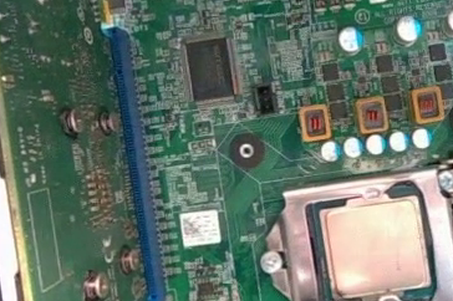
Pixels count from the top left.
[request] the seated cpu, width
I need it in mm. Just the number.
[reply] 32
